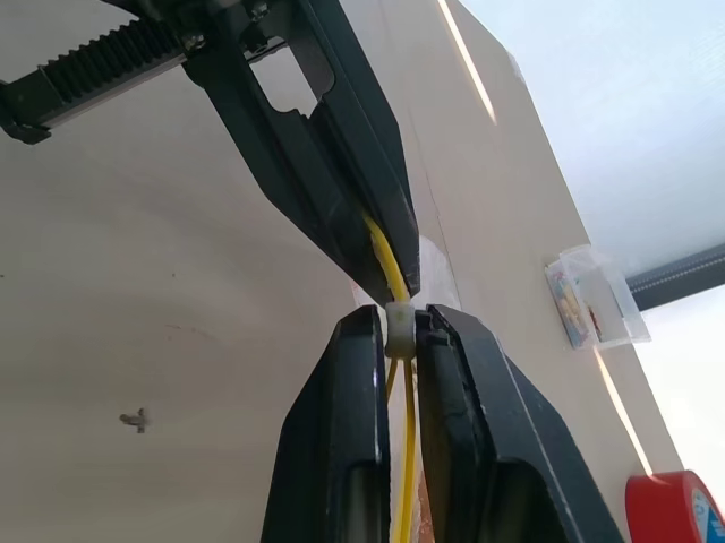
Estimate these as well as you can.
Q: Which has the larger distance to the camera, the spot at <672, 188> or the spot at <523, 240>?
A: the spot at <672, 188>
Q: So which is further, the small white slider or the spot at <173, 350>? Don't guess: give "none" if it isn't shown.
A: the spot at <173, 350>
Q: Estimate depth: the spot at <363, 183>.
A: 10.4 cm
